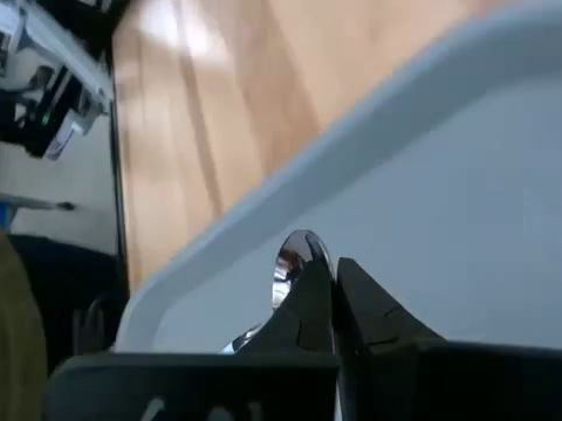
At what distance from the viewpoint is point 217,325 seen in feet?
0.789

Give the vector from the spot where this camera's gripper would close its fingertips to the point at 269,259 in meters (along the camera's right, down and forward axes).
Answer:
(-0.018, 0.008, 0.108)

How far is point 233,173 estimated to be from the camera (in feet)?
0.842

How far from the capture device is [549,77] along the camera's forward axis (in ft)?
0.431

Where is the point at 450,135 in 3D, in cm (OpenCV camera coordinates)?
(6.9, -3.1, 15.4)

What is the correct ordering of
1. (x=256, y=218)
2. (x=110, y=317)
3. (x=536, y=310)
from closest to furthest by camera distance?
1. (x=536, y=310)
2. (x=256, y=218)
3. (x=110, y=317)

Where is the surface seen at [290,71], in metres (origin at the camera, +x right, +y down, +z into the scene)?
(0.006, -0.085, 0.231)

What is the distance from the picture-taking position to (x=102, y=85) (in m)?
0.452

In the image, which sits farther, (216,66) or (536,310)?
(216,66)

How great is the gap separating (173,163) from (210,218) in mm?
78

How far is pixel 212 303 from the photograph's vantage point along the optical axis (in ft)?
0.812

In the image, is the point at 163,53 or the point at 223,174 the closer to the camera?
the point at 223,174

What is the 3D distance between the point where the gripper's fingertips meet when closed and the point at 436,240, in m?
0.066

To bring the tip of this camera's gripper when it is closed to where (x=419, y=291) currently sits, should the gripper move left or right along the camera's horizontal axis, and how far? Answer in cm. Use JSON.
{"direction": "right", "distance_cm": 4.4}

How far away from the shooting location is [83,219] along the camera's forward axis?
261.8 cm

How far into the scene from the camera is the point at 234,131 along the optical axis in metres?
0.263

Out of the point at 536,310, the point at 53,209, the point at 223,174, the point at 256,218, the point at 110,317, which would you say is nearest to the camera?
the point at 536,310

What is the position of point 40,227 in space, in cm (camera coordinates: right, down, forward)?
(-208.5, 14.7, 327.1)

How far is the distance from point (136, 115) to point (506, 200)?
0.356 metres

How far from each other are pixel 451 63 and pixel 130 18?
425 mm

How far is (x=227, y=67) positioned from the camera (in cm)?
28.2

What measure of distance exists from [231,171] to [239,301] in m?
0.087

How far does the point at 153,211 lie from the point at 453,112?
0.253 meters

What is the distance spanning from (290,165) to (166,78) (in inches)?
8.72

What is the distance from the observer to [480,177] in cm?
14.3

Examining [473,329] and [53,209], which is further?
[53,209]

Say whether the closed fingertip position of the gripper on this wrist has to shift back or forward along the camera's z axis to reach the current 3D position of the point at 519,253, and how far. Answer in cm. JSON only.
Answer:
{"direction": "forward", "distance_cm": 2.0}
